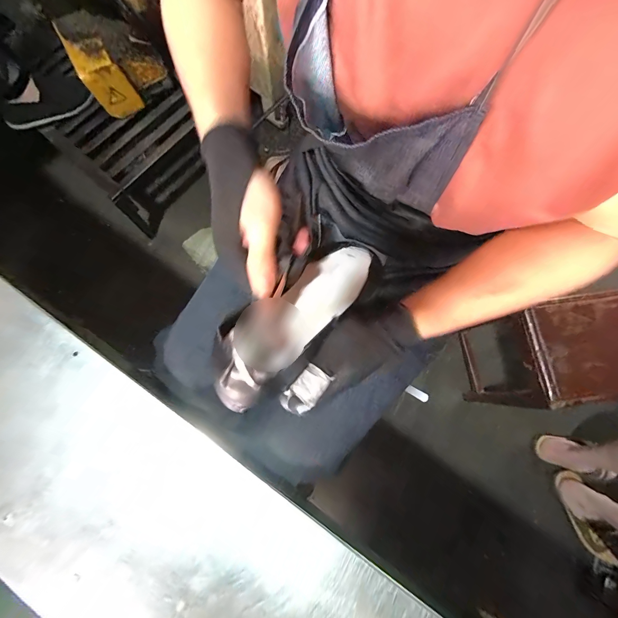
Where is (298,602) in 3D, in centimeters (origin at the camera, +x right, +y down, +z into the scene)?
(-1.0, 29.7, 31.9)

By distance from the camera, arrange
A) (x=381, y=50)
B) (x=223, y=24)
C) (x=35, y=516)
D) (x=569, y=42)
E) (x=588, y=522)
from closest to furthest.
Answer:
(x=569, y=42), (x=381, y=50), (x=223, y=24), (x=35, y=516), (x=588, y=522)

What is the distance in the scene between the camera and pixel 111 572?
12.66 inches

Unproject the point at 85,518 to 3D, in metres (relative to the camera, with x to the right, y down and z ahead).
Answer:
(-0.235, 0.220, 0.333)

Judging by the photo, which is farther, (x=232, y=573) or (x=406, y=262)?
(x=406, y=262)

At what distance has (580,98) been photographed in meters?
0.19

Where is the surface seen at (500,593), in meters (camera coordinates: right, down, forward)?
(0.576, 0.854, 0.950)

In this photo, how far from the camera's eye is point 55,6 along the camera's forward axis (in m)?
1.02

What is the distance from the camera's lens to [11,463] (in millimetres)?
339

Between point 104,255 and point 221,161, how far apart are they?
3.470 ft

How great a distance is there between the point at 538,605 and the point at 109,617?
1.23 m

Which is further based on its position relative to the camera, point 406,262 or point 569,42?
point 406,262

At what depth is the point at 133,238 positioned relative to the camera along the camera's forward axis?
1.14m

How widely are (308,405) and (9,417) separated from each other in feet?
1.11

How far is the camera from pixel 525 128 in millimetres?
215

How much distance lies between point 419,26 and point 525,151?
0.11m

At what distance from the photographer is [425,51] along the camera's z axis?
212 millimetres

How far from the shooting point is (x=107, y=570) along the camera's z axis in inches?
12.67

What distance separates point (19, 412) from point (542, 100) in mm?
551

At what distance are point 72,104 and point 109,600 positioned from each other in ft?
4.14

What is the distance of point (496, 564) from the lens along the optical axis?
39.35 inches

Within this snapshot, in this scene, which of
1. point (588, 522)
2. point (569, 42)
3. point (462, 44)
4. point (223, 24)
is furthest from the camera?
point (588, 522)

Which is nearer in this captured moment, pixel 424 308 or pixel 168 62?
pixel 424 308
